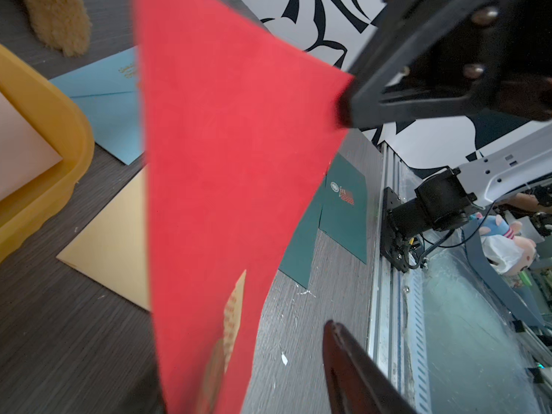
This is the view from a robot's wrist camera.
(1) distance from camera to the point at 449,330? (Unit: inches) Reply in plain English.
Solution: Looking through the camera, the point at 449,330 is about 19.9 inches away.
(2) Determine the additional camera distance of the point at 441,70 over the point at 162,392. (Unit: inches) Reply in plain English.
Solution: The distance from the camera to the point at 441,70 exceeds that to the point at 162,392 by 2.6 inches.
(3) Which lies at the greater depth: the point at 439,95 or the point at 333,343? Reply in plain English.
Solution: Of the point at 439,95 and the point at 333,343, the one with the larger depth is the point at 439,95.
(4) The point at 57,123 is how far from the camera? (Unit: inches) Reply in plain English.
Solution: The point at 57,123 lies at roughly 6.6 inches from the camera.
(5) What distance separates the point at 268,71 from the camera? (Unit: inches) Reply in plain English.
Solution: In this image, the depth of the point at 268,71 is roughly 2.7 inches.
